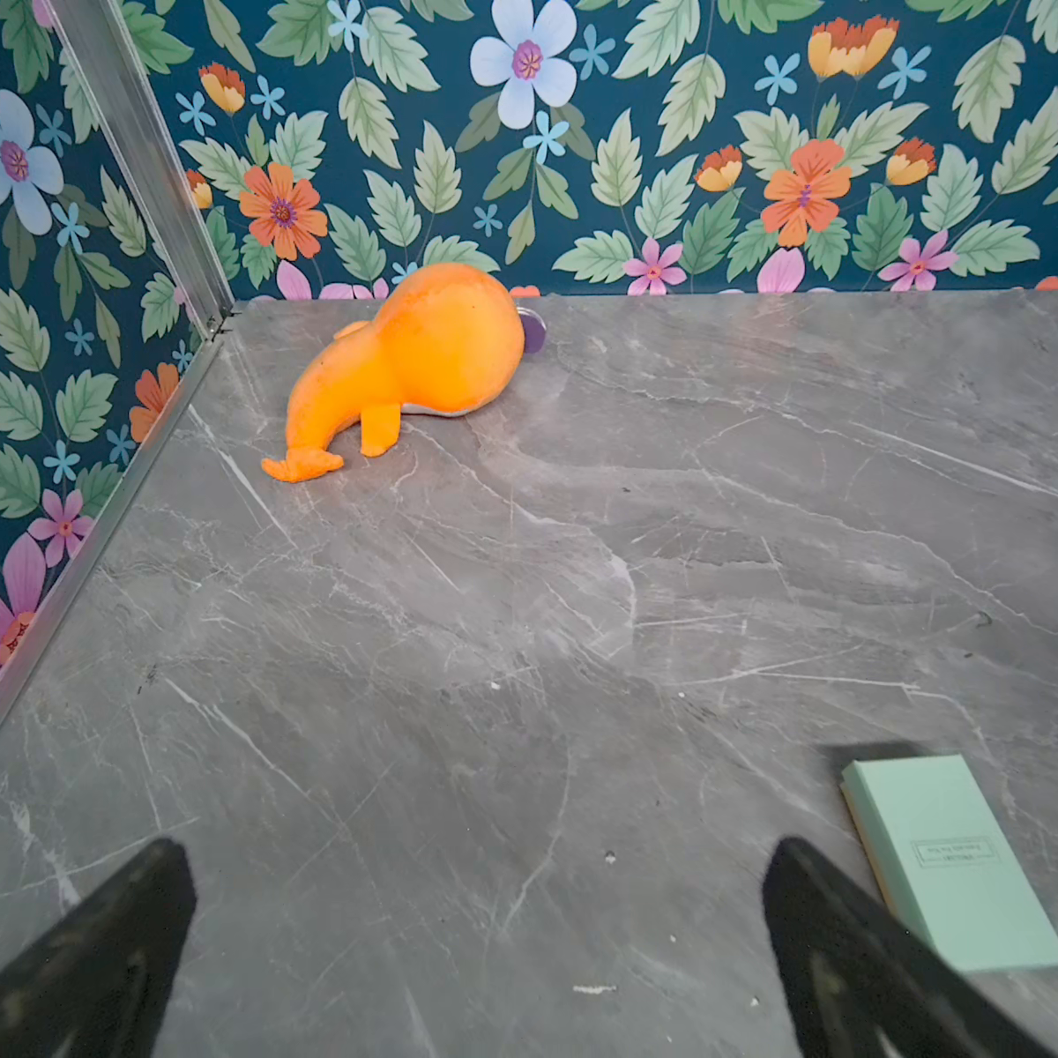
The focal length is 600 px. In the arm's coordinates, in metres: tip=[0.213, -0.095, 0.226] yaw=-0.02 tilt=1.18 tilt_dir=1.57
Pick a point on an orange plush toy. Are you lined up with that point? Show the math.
Orange plush toy: at (436, 354)
Going straight down, the gripper lands at: (514, 1001)
Error right in the image ≈ -0.043 m
Error up in the image ≈ 0.353 m
Image right, in the arm's axes = (cos(yaw), sin(yaw)) = (cos(-0.02), sin(-0.02)) = (1.000, -0.020)
Image up, in the arm's axes = (-sin(yaw), cos(yaw)) = (0.020, 1.000)
Move = error right · image right + error up · image up = -0.043 · (1.000, -0.020) + 0.353 · (0.020, 1.000) = (-0.036, 0.354) m
New position = tip + move = (0.213, -0.095) + (-0.036, 0.354) = (0.177, 0.259) m
Distance to move = √((-0.036)² + 0.354²) = 0.356 m
Lined up (within 0.02 m)? 0.356 ≥ 0.02, so no
